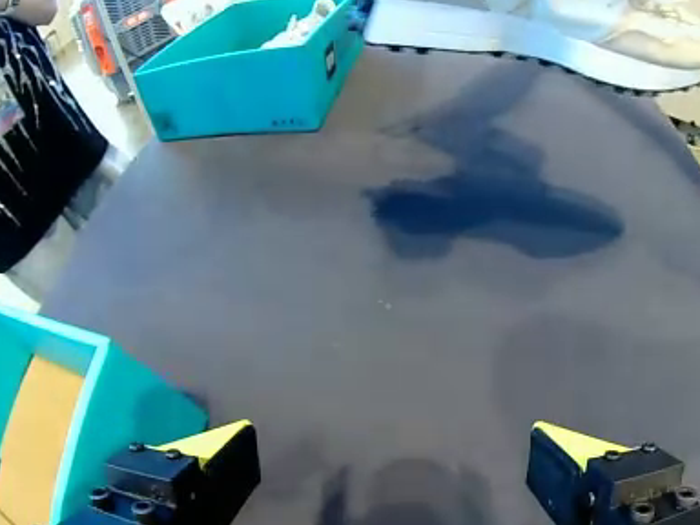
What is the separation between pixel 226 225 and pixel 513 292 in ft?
1.077

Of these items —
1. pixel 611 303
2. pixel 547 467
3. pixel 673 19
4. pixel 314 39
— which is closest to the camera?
pixel 547 467

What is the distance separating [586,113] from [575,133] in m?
0.086

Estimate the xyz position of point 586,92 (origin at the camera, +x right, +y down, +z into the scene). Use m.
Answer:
(0.438, -0.336, 0.583)

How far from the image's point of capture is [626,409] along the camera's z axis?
254 mm

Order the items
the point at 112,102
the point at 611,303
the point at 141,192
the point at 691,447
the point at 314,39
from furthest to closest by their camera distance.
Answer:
the point at 112,102
the point at 141,192
the point at 314,39
the point at 611,303
the point at 691,447

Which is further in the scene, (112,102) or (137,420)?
(112,102)

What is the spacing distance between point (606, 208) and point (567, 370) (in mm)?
235

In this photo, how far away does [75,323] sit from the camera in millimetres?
386

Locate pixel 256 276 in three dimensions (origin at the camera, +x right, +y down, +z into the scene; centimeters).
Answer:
(-9.8, 1.4, 39.3)

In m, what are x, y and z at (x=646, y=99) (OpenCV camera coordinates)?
(0.601, -0.357, 0.575)

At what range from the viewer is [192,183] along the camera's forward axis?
511mm

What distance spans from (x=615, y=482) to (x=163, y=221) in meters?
0.523

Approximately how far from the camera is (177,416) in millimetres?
261

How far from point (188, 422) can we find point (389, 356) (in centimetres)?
17.9

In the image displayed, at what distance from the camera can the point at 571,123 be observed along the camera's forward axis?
0.516m

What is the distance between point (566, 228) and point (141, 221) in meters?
0.539

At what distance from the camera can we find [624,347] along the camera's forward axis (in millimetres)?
289

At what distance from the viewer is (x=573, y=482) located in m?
0.069

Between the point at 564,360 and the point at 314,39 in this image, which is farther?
the point at 314,39

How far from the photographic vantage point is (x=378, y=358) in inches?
12.64

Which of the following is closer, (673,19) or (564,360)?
(673,19)

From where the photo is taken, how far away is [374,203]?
438 millimetres
